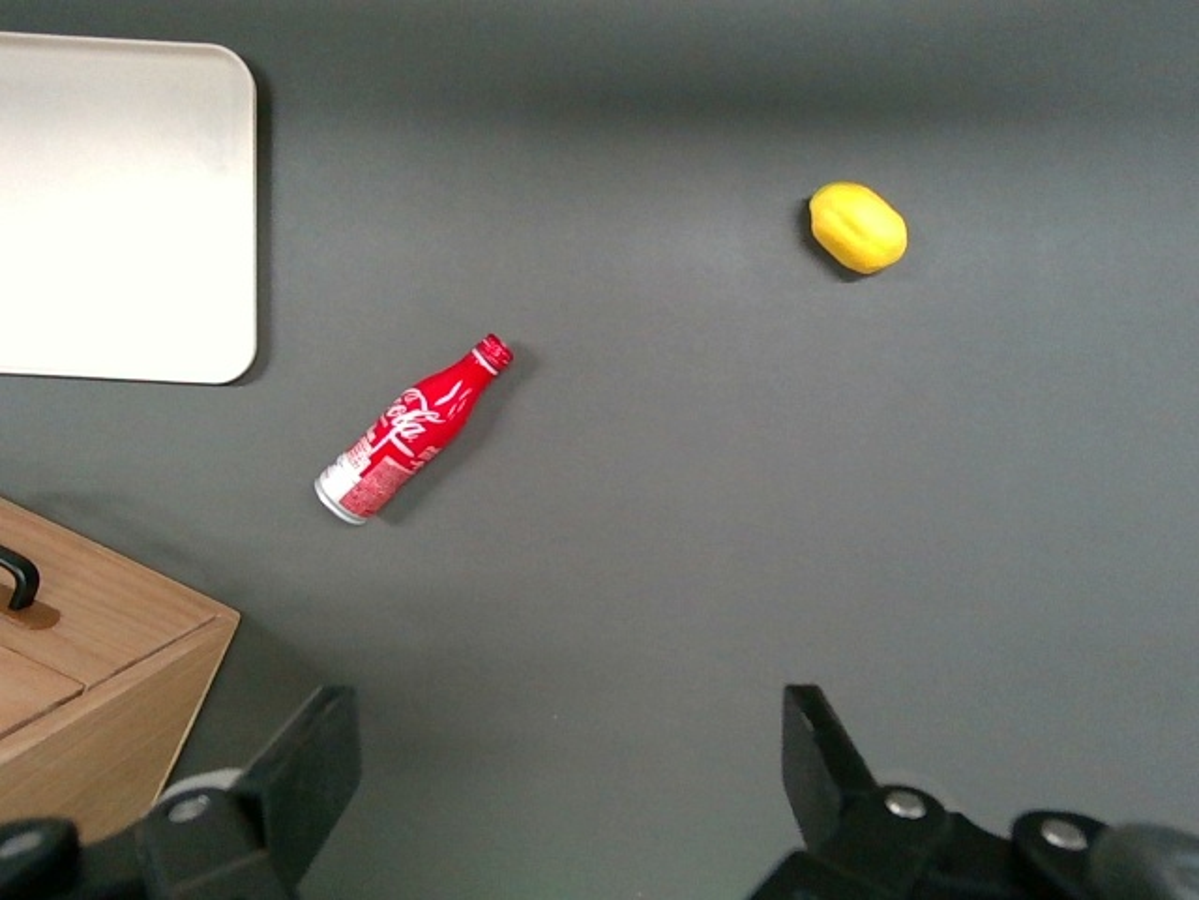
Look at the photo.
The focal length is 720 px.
To pick up the bottle, how wide is it across?
roughly 5.0 centimeters
Which is largest, the bottle or the yellow lemon?
the bottle
What's the camera's distance to the yellow lemon?
roughly 55.1 centimeters
In the actual world, the bottle at x=426, y=417 is how far from the yellow lemon at x=858, y=225?
roughly 36.2 centimeters
Guess how far the bottle is from the lens.
roughly 55.0 centimeters
